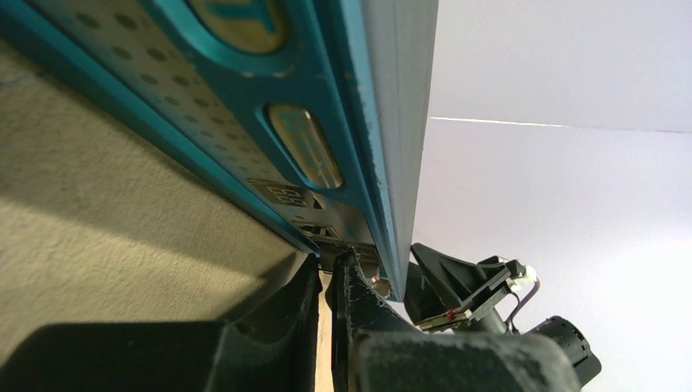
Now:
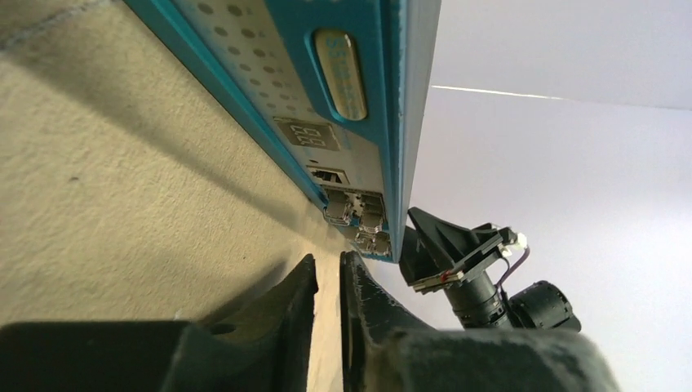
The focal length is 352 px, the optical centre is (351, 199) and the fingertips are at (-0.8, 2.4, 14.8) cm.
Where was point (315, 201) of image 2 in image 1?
[308, 250]
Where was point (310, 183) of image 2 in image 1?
[299, 235]
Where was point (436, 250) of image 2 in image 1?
[441, 287]
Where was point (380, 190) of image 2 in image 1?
[373, 243]
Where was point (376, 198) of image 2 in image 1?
[370, 249]
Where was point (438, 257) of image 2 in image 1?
[444, 295]
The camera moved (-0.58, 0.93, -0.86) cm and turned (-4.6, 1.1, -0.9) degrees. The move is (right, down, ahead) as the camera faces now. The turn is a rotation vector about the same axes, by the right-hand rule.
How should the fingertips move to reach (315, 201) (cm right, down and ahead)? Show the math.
In image 1: (308, 250)
Lens distortion: small
With the camera's turn undone = (308, 250) rotated by (4.6, -1.1, 0.9) degrees = (301, 221)
Parallax in y = 221 - 201 = 20 px
Pixels from centre = 221 - 199 = 22 px
Depth = (focal length × move down - pixels from centre × move ahead) / parallax = (352 × 0.93 - 22 × (-0.86)) / 20 = (327.36 - (-18.92)) / 20 = 346.28 / 20 = 17.3 cm
Right of the camera = (x - centre x) × depth / focal length = (315 - 351) × 17.3 / 352 = -1.8 cm
Down from the camera = (y - centre y) × depth / focal length = (201 - 199) × 17.3 / 352 = 0.1 cm
From the fingertips = (right, down, depth) - fingertips = (-1.8, 0.1, 17.3) - (-0.8, 2.4, 14.8) = (-1.0, -2.3, 2.5) cm
Between the fingers? no
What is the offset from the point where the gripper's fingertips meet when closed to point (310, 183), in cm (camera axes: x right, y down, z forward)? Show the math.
In image 1: (299, 235)
Lens distortion: small
With the camera's turn undone = (299, 235) rotated by (4.6, -1.1, 0.9) degrees = (292, 206)
Parallax in y = 206 - 183 = 23 px
Pixels from centre = 206 - 199 = 7 px
Depth = (focal length × move down - pixels from centre × move ahead) / parallax = (352 × 0.93 - 7 × (-0.86)) / 23 = (327.36 - (-6.02)) / 23 = 333.38 / 23 = 14.5 cm
Right of the camera = (x - centre x) × depth / focal length = (310 - 351) × 14.5 / 352 = -1.7 cm
Down from the camera = (y - centre y) × depth / focal length = (183 - 199) × 14.5 / 352 = -0.7 cm
From the fingertips = (right, down, depth) - fingertips = (-1.7, -0.7, 14.5) - (-0.8, 2.4, 14.8) = (-0.9, -3.1, -0.3) cm
Between the fingers? no
